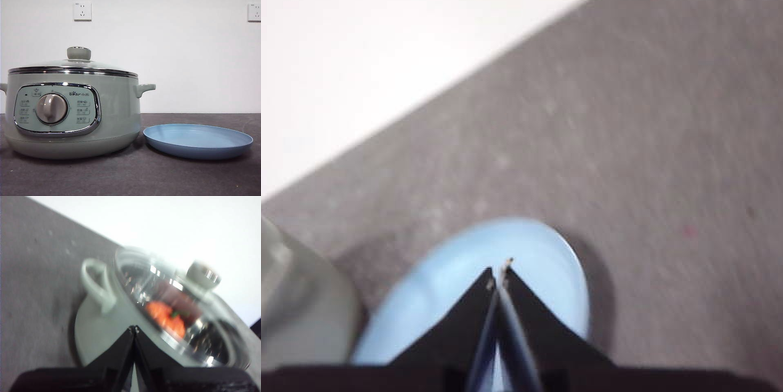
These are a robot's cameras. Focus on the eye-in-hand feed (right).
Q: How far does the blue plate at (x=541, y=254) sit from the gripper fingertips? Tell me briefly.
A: 211mm away.
